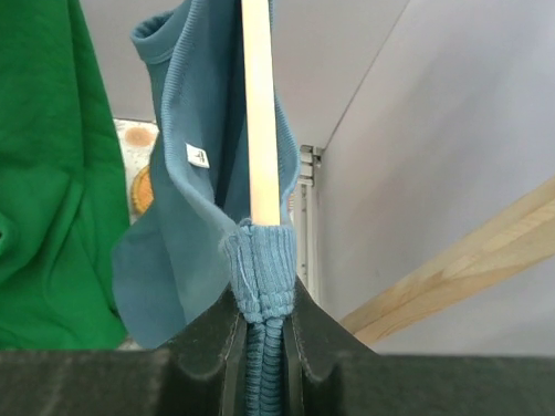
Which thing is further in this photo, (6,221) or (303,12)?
(303,12)

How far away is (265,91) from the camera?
11.0cm

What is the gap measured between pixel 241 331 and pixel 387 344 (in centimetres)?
38.3

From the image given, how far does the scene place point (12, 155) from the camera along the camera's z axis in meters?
0.380

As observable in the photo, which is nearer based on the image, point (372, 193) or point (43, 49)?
point (43, 49)

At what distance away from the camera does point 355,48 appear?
1.982 feet

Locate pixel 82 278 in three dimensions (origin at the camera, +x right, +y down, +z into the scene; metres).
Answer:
(-0.222, 0.080, 0.486)

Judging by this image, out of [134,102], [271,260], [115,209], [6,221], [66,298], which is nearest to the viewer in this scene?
[271,260]

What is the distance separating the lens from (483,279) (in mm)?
163

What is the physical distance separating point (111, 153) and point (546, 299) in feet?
1.491

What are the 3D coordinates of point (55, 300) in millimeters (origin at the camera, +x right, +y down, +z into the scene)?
(-250, 104, 480)

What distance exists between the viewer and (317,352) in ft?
0.250

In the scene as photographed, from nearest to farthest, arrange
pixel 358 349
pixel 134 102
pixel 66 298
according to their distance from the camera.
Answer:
pixel 358 349
pixel 66 298
pixel 134 102

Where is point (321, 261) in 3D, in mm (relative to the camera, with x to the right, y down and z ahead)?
(68, 84, 681)

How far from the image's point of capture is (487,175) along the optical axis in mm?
332

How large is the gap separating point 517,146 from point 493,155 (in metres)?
0.025

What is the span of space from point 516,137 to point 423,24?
23.3cm

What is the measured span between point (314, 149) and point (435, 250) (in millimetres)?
434

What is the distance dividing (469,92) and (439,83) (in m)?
0.056

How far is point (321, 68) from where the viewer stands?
2.086 ft

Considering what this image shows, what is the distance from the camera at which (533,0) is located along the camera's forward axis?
1.042 ft

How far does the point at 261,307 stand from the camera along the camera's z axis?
98 millimetres

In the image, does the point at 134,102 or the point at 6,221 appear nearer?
the point at 6,221
